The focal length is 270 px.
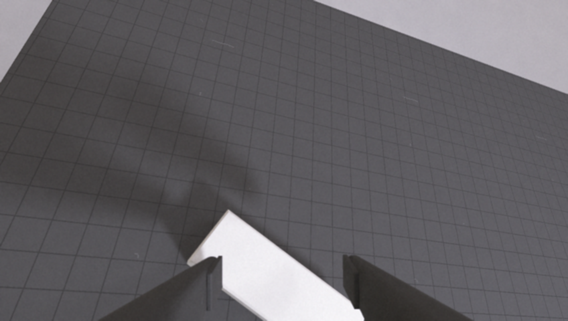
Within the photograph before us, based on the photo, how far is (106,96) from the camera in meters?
0.207

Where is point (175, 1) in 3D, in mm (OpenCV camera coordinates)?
(-104, -153, 264)

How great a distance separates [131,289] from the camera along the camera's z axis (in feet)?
0.548

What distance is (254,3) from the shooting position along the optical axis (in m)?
0.297

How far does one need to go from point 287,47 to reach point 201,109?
119mm

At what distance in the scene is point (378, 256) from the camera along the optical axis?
0.748 ft

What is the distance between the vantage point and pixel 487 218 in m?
0.285

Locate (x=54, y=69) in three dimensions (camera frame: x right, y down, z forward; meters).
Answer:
(-0.169, -0.067, 0.203)

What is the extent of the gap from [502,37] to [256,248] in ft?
9.258

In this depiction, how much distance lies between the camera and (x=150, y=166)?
0.198 m

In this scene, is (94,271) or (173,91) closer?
(94,271)

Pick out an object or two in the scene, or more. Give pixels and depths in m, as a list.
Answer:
- block (270, 277): 0.161 m

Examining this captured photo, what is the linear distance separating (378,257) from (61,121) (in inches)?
10.20

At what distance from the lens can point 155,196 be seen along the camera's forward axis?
0.191 meters

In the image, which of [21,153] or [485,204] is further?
[485,204]

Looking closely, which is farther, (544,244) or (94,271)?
(544,244)

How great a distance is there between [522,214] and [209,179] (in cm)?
33.6

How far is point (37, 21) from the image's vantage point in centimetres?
101.3
